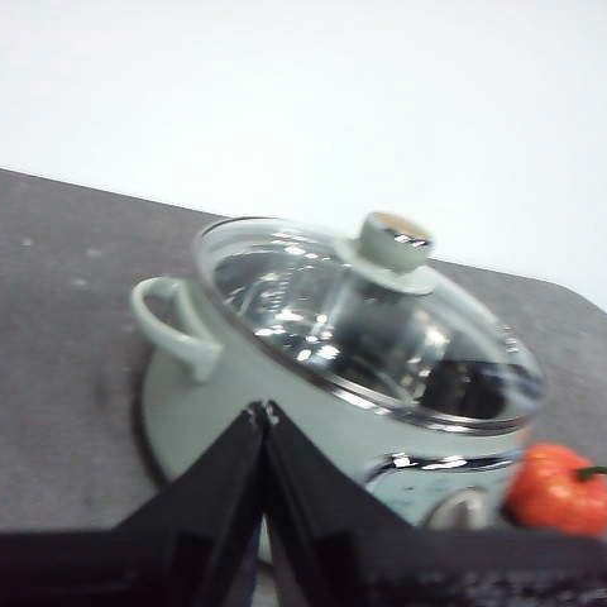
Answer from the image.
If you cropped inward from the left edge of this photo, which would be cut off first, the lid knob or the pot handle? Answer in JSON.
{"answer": "the pot handle"}
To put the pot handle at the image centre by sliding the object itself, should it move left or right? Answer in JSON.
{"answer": "right"}
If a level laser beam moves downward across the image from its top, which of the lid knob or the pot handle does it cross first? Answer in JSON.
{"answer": "the lid knob"}
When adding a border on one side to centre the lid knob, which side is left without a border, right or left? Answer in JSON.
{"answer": "left"}
